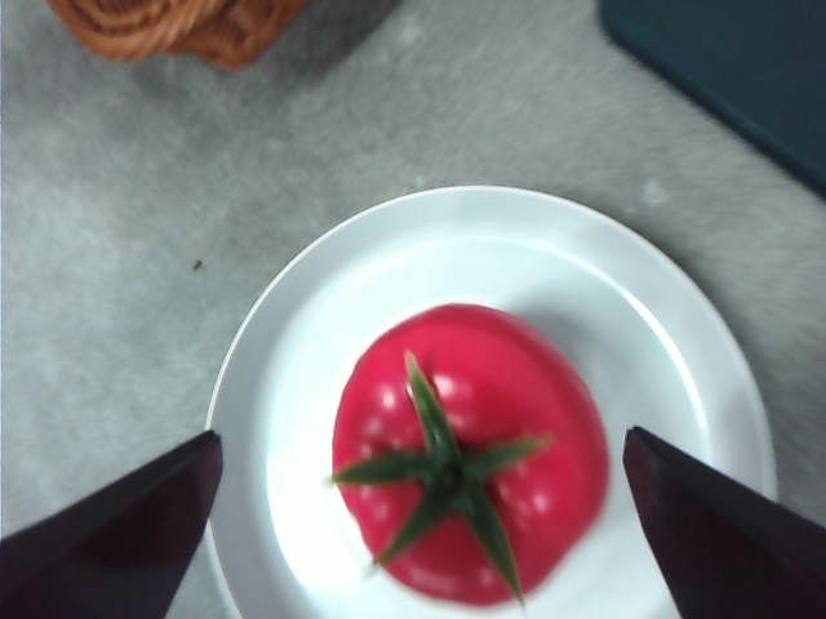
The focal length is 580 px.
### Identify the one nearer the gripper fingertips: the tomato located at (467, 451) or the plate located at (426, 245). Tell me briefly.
The tomato sits closer.

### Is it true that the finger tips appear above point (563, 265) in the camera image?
No.

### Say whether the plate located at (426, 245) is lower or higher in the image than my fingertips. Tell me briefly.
The plate located at (426, 245) is higher in the image.

